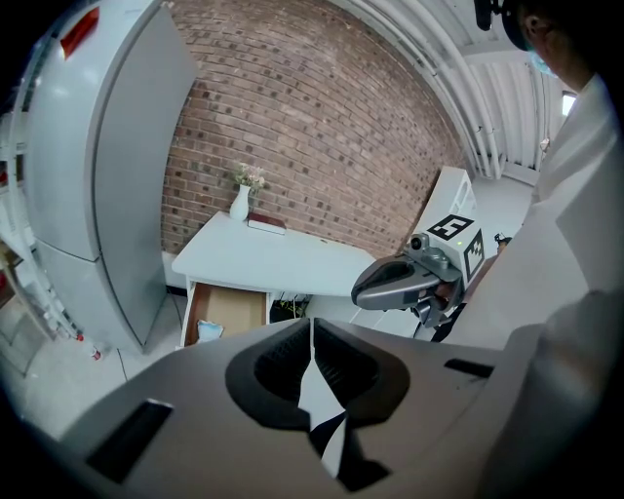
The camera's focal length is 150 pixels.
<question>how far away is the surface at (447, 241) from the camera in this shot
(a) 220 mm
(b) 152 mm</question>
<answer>(b) 152 mm</answer>
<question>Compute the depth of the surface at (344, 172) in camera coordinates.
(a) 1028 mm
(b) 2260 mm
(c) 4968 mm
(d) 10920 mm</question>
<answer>(a) 1028 mm</answer>
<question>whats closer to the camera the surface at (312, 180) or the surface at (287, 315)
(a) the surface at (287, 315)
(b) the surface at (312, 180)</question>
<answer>(b) the surface at (312, 180)</answer>
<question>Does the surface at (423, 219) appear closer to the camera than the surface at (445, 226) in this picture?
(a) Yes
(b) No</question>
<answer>(b) No</answer>
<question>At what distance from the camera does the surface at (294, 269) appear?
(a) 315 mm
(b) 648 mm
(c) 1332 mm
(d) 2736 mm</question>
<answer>(b) 648 mm</answer>
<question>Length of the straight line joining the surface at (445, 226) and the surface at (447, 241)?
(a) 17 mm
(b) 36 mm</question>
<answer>(b) 36 mm</answer>
